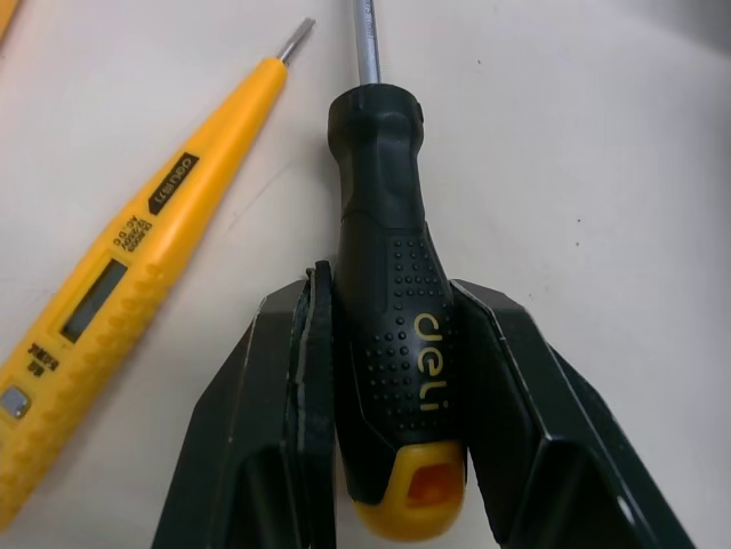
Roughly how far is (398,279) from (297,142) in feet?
0.168

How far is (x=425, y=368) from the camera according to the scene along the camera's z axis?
0.075m

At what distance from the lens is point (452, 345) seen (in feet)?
0.256

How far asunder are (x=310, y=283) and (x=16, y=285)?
0.070 metres

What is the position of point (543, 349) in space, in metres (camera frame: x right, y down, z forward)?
(0.026, 0.011, 0.066)

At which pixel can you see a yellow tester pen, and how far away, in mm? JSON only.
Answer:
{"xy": [127, 253], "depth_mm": 96}

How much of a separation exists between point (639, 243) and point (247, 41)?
11.3cm

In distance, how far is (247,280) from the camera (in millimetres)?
103

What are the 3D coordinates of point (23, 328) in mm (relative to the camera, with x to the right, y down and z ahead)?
(-77, 12, 100)

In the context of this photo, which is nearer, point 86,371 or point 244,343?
point 244,343

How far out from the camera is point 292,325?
0.069m

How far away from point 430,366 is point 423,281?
16mm

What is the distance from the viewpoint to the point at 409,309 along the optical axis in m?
0.079

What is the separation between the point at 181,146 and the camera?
106mm

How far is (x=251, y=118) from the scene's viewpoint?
0.109 meters

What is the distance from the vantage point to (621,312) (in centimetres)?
10.4

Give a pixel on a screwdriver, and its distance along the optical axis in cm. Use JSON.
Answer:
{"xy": [388, 297], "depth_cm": 8.0}

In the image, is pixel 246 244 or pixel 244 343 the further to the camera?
pixel 246 244
